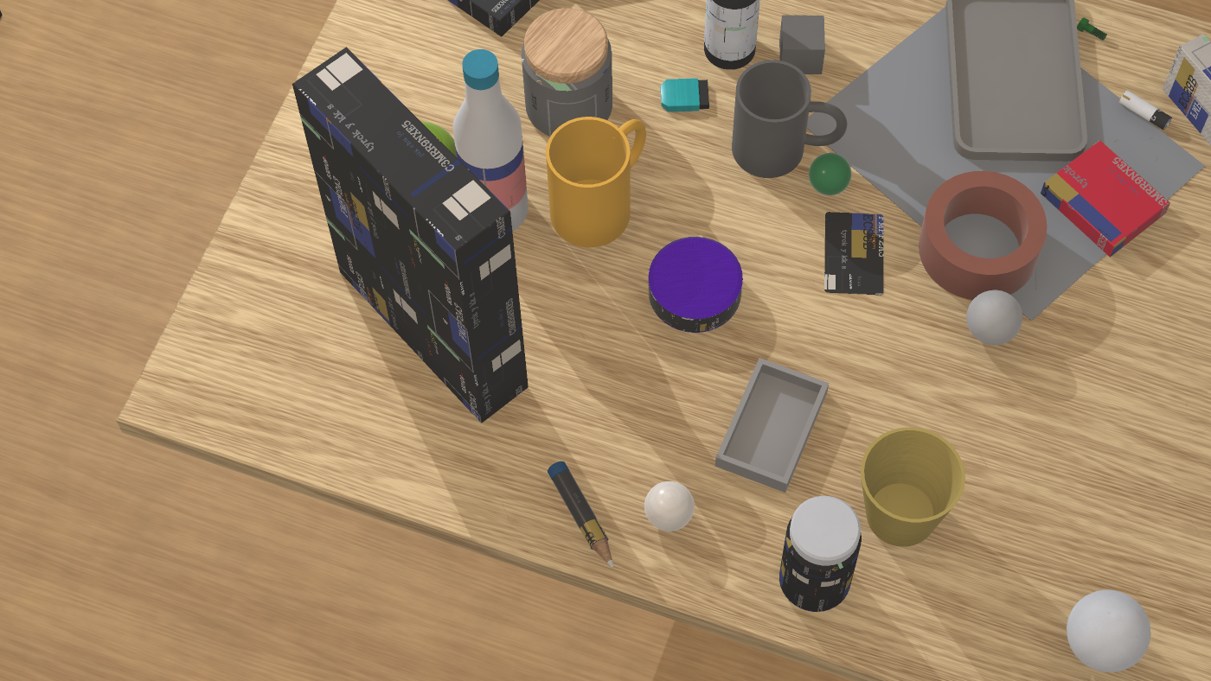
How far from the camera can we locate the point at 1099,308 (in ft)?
6.168

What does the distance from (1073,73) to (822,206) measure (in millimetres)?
288

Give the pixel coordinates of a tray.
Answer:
(772,424)

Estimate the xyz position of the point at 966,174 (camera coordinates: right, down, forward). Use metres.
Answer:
(0.330, -0.152, 1.891)

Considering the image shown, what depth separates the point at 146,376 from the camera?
186.0 centimetres

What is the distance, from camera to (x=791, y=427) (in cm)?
182.5

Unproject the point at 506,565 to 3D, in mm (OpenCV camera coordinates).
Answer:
(-118, 268, 2462)

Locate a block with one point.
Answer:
(803,42)

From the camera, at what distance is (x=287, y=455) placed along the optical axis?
1.822 meters

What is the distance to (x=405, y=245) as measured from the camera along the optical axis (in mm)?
1668

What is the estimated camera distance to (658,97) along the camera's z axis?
1.994 metres

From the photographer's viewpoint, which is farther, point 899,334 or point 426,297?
point 899,334

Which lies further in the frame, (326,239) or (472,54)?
(326,239)

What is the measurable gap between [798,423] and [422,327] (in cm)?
34.2

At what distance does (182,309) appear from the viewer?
6.205 feet

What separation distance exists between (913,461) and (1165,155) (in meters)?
0.428

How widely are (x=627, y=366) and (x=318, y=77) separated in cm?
40.3

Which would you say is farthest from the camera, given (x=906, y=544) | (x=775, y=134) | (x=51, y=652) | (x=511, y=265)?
(x=51, y=652)

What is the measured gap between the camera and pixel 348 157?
1.643m
